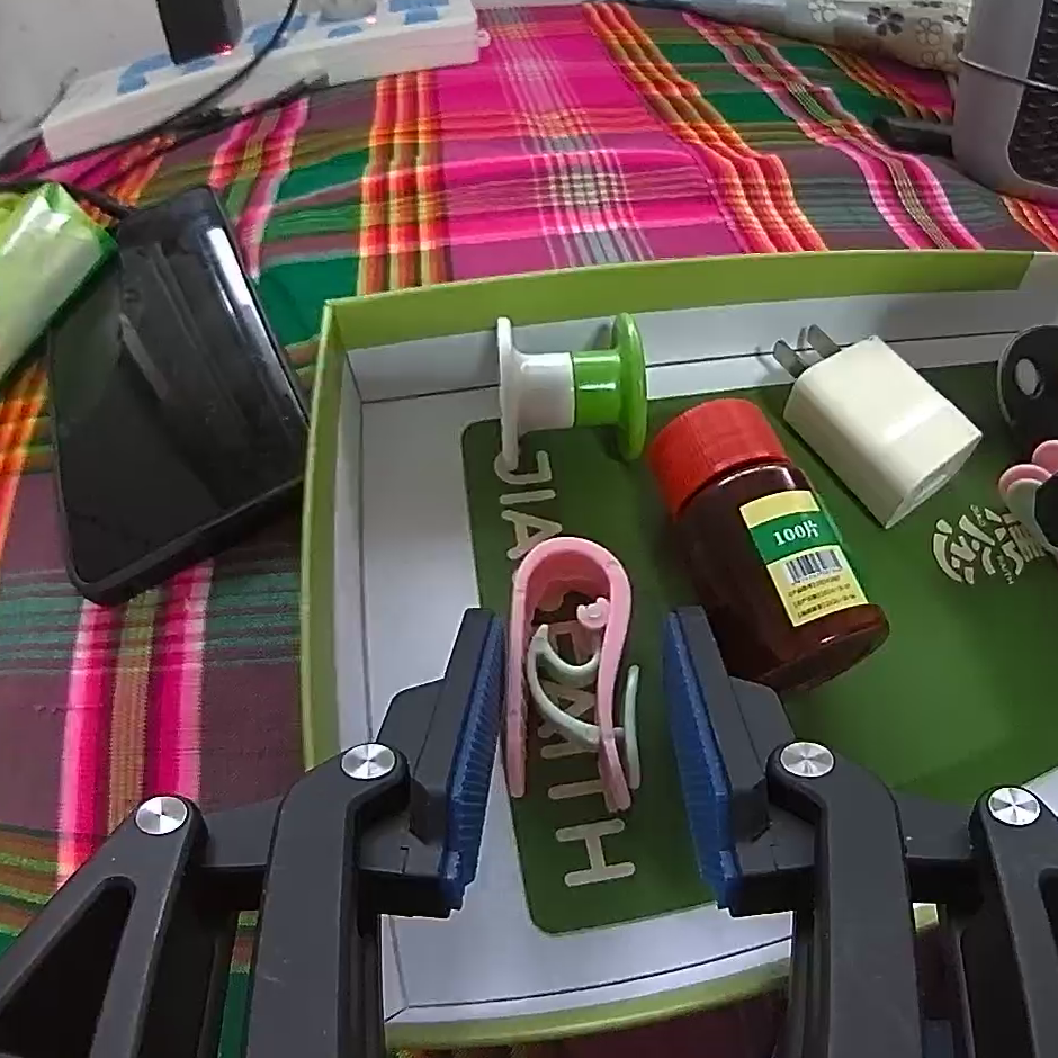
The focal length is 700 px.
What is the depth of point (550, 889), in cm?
10.6
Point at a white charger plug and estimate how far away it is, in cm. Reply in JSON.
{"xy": [882, 428], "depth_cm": 14.8}
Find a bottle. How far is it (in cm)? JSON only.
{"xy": [789, 610], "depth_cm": 11.1}
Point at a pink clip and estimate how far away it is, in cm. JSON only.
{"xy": [564, 565], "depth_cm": 13.0}
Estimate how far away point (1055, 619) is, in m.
0.139
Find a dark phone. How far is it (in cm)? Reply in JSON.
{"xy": [182, 422], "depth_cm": 16.1}
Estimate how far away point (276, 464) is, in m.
0.154
